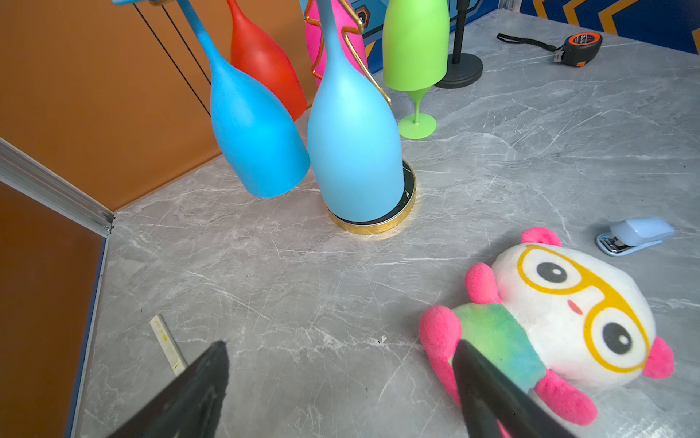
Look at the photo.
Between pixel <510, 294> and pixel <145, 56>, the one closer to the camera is pixel <510, 294>.
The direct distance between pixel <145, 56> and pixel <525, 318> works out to 68.1 cm.
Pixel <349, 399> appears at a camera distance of 27.1 cm.
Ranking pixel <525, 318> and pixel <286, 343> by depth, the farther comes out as pixel <286, 343>.
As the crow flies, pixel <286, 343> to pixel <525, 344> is 26.0 cm.
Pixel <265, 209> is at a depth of 45.9 cm.
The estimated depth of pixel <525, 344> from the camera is 21.0 cm.
